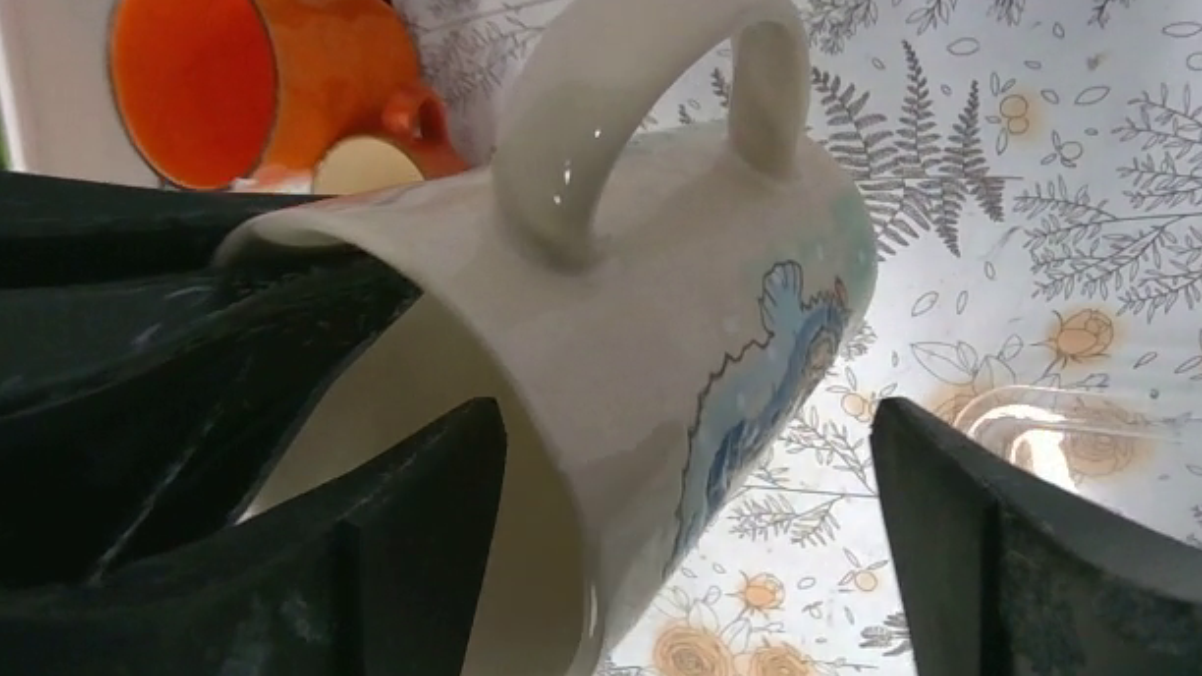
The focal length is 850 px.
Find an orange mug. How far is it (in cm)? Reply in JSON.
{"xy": [213, 16], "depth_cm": 33.7}
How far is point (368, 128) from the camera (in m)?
0.348
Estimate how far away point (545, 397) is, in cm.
11.2
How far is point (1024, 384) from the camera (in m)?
0.311
